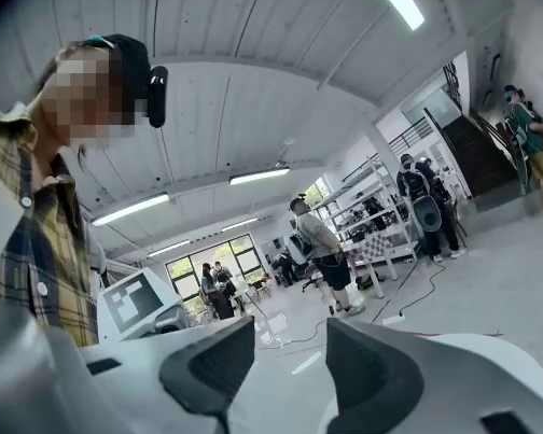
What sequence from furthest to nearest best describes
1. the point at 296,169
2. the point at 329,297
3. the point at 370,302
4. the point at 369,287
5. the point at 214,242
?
the point at 214,242 → the point at 296,169 → the point at 329,297 → the point at 369,287 → the point at 370,302

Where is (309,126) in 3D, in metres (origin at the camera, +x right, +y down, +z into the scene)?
(0.627, -1.596, 2.654)

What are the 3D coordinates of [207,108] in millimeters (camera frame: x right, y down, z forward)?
(-739, -1231, 1673)

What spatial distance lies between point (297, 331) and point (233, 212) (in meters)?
3.424

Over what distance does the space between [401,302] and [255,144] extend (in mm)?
3000

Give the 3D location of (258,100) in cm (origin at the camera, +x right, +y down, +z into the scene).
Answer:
(-19.4, -143.5, 184.1)

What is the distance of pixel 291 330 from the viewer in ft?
6.653

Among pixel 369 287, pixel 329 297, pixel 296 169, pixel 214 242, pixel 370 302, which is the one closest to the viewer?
pixel 370 302

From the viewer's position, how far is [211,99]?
159.6cm

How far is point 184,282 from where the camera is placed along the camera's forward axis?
4297 mm

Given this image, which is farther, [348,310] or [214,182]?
[214,182]

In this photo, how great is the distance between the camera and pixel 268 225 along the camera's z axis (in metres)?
5.002

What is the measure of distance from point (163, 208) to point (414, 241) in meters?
4.728

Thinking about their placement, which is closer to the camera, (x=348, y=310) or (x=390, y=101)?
(x=348, y=310)

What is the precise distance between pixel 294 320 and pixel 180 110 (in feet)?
10.532

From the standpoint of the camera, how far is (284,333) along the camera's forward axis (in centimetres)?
201.1

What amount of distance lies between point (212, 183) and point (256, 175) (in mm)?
779

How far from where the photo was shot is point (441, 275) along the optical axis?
4.114 ft

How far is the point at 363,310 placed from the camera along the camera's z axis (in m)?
1.589

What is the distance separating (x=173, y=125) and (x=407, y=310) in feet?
10.539

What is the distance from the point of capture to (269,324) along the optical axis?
2542mm

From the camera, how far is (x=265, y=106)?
6.439 feet

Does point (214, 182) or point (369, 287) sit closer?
point (369, 287)
